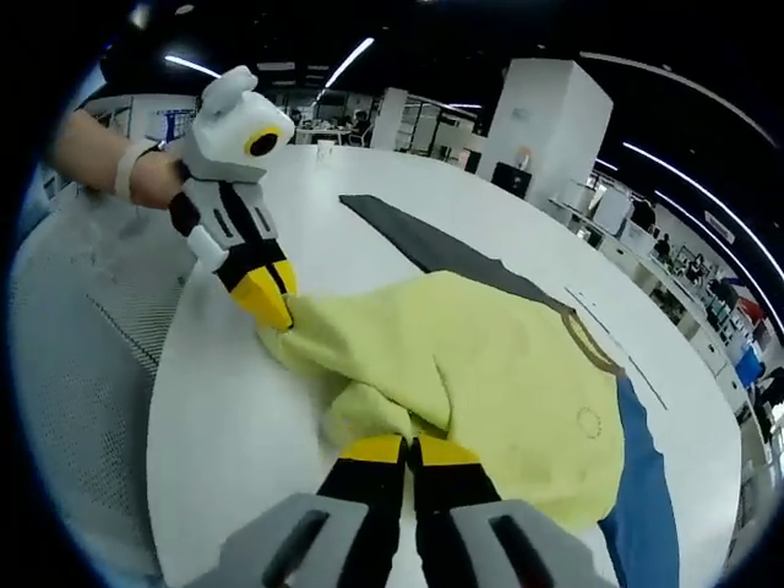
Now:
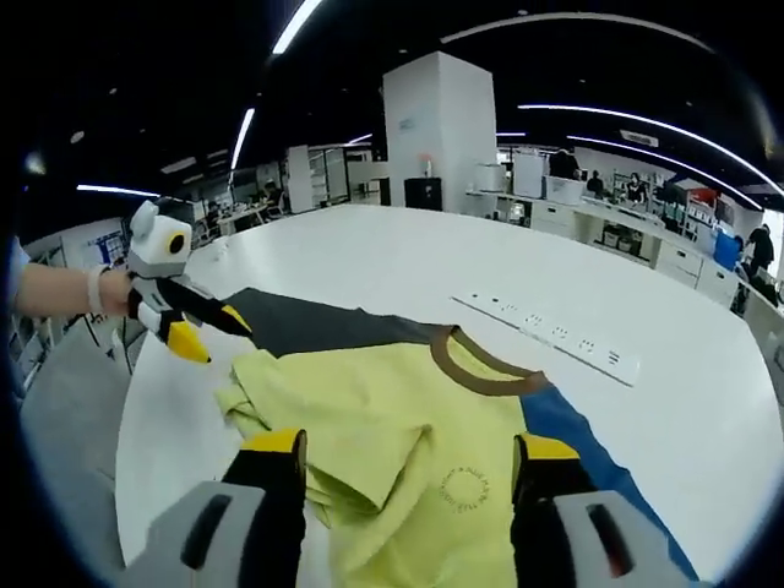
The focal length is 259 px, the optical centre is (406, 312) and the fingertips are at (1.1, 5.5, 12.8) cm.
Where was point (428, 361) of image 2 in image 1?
[560, 325]
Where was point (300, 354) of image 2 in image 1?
[458, 277]
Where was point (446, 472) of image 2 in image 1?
[579, 407]
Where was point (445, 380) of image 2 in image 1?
[572, 343]
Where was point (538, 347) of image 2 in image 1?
[618, 351]
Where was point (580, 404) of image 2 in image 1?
[642, 400]
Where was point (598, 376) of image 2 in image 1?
[650, 391]
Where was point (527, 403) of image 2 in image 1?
[619, 384]
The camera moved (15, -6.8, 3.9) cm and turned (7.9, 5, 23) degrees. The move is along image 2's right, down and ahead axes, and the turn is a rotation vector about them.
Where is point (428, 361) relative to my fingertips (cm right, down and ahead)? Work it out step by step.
Match in image 1: (560, 325)
Lens distortion: too large to triangulate
Depth ≈ 26.6 cm
Right of the camera = (x - centre x) × depth / focal length = (428 - 406) × 26.6 / 259 = 2.3 cm
Down from the camera = (y - centre y) × depth / focal length = (361 - 312) × 26.6 / 259 = 5.0 cm
From the fingertips = (right, down, depth) - fingertips = (2.3, 5.0, 26.6) - (1.1, 5.5, 12.8) = (1.2, -0.5, 13.8) cm
Would the fingertips close on that exact spot? no
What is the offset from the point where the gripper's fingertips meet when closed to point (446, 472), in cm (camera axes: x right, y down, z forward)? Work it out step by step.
Match in image 1: (579, 407)
Lens distortion: too large to triangulate
Depth ≈ 16.2 cm
Right of the camera ≈ 3.0 cm
Down from the camera ≈ 11.7 cm
From the fingertips = (right, down, depth) - fingertips = (3.0, 11.7, 16.2) - (1.1, 5.5, 12.8) = (1.9, 6.2, 3.4) cm
Would the fingertips close on that exact spot? no
